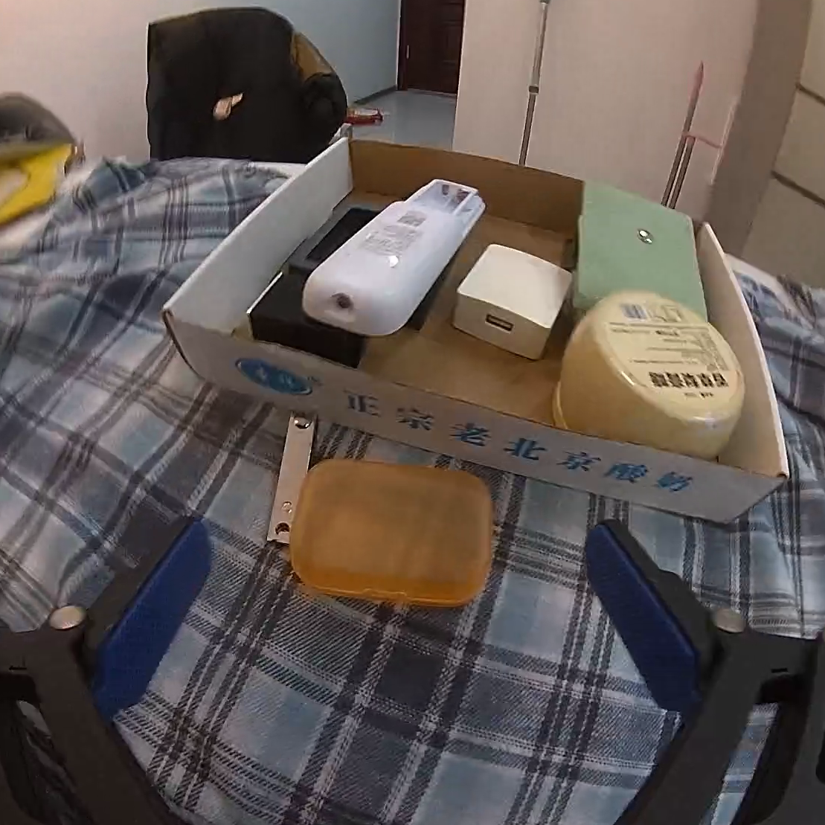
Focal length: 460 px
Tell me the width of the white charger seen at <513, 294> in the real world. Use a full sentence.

The span of the white charger seen at <513, 294> from edge to edge is 4 cm.

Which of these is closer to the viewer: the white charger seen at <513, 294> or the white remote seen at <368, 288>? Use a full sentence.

Out of the white charger seen at <513, 294> and the white remote seen at <368, 288>, closest to the camera is the white remote.

